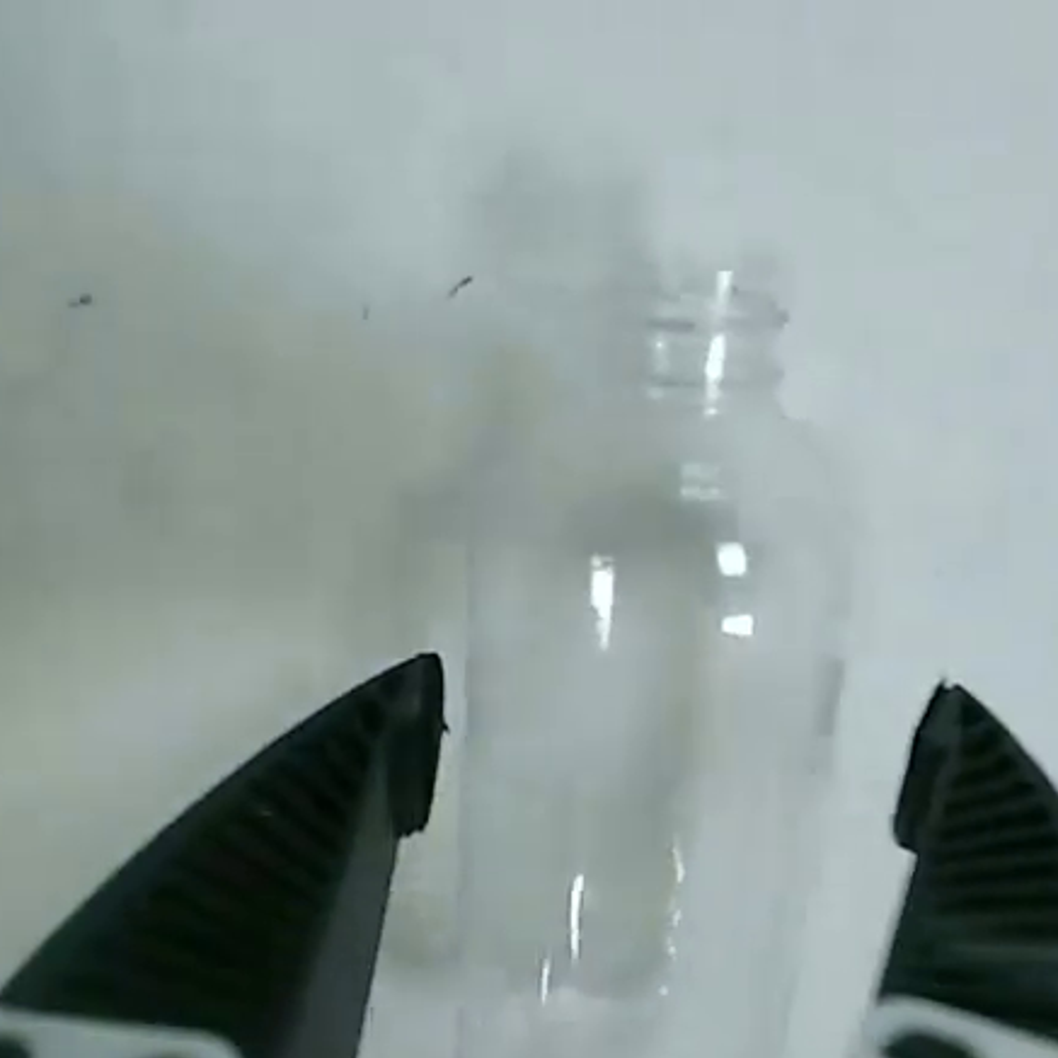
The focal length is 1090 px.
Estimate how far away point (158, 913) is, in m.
0.093
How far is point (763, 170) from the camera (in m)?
0.134
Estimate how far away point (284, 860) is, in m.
0.100
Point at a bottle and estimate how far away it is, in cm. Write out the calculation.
Location: (659, 575)
Opposite edges: (467, 707), (832, 720)
Apparent size = sqrt((832 - 467)^2 + (720 - 707)^2) = 365 px
Real size ≈ 5.2 cm
Distance from the camera = focal length * real size / apparent size = 1090 * 5.2 / 365 = 15.5 cm
